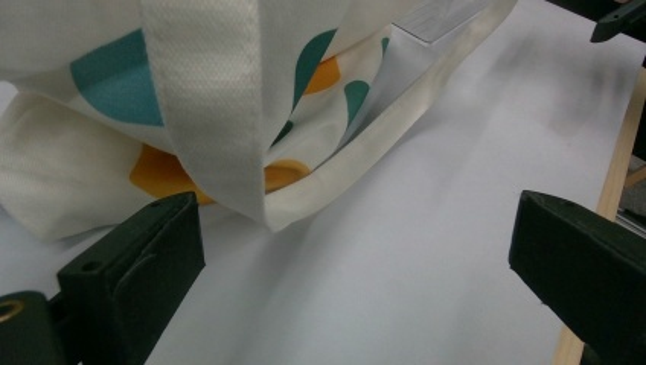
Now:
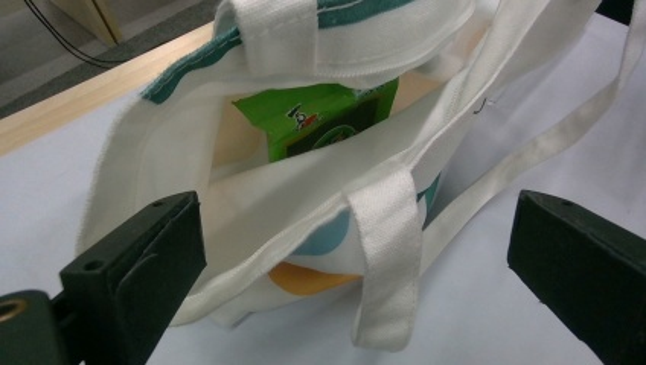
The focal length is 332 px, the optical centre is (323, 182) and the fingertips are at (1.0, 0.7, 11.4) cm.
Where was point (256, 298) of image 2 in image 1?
[99, 197]
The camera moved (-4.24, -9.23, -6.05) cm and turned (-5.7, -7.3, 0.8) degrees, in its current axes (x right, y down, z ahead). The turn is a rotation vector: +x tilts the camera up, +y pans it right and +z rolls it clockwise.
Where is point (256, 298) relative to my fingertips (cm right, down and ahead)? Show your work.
Match in image 1: (99, 197)
Lens distortion: small
Corrected for the turn = (99, 197) rotated by (5.7, 7.3, -0.8) degrees = (156, 167)
Disparity in y = 167 - 298 = -131 px
Pixels from centre = 167 - 182 = -15 px
Depth = (focal length * move down - pixels from centre * move ahead) / disparity = (332 * (-9.23) - (-15) * (-6.05)) / (-131) = (-3064.36 - 90.75) / (-131) = -3155.11 / (-131) = 24.1 cm
Right of the camera = (x - centre x) * depth / focal length = (256 - 323) * 24.1 / 332 = -4.9 cm
Down from the camera = (y - centre y) * depth / focal length = (298 - 182) * 24.1 / 332 = 8.4 cm
Offset = (right, down, depth) - fingertips = (-4.9, 8.4, 24.1) - (1.0, 0.7, 11.4) = (-5.9, 7.7, 12.7) cm
Between the fingers? no
